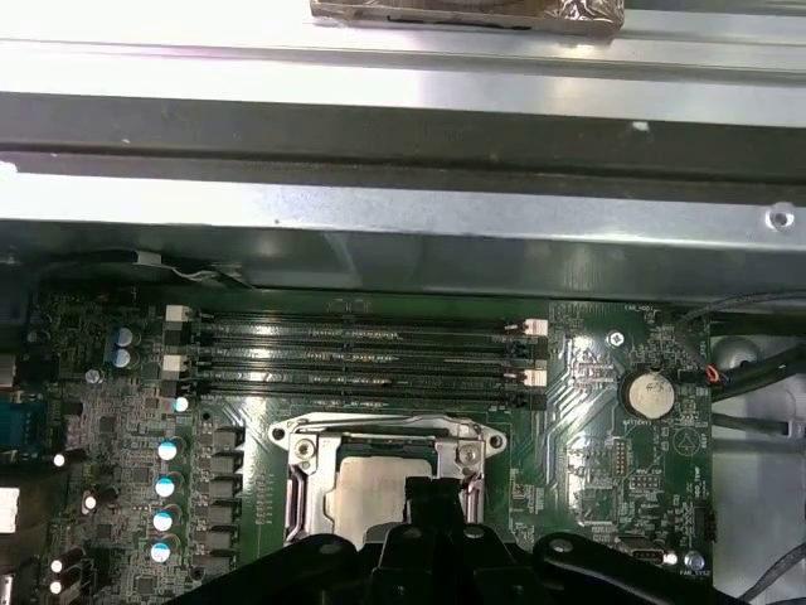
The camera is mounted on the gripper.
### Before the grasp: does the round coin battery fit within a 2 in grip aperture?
yes

